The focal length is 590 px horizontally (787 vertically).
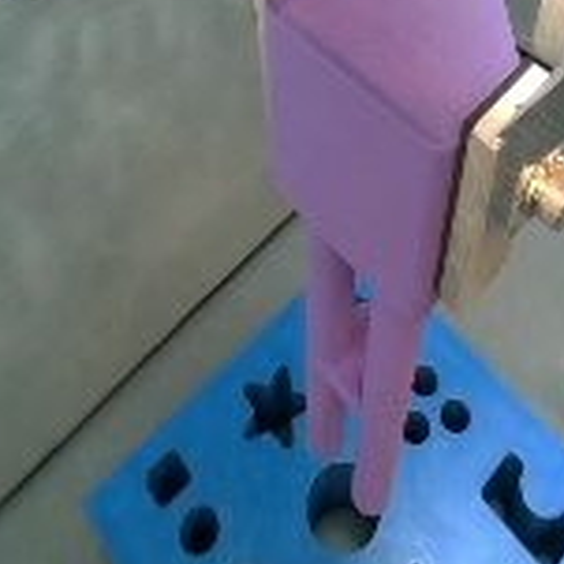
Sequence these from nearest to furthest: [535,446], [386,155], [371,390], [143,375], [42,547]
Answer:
[386,155], [371,390], [535,446], [42,547], [143,375]

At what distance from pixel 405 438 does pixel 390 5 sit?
0.280m

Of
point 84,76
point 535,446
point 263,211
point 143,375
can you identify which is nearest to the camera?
point 535,446

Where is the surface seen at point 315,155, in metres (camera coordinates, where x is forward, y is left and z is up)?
(0.148, -0.009, 0.024)

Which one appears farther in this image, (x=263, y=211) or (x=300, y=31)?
(x=263, y=211)

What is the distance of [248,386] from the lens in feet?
1.242

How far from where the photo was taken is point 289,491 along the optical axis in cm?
33.9

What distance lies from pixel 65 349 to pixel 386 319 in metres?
0.305

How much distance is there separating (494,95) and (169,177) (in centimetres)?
35.3

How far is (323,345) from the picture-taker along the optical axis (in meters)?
0.202

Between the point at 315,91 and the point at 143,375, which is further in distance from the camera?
the point at 143,375

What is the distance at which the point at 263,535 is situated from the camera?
327 mm

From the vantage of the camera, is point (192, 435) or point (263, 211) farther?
point (263, 211)

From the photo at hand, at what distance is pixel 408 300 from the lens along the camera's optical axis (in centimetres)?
14.3

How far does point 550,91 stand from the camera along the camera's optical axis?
101 millimetres

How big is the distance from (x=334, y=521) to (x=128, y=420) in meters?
0.158

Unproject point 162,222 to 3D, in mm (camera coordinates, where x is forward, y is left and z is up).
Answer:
(448, 88, 33)

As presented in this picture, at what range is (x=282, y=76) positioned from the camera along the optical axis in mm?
146

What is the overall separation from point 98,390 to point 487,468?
27.0cm

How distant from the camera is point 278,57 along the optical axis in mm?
144

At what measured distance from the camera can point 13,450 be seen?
39.9 centimetres

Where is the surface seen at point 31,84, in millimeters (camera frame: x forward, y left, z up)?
(394, 160, 95)

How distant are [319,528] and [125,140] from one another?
0.800ft
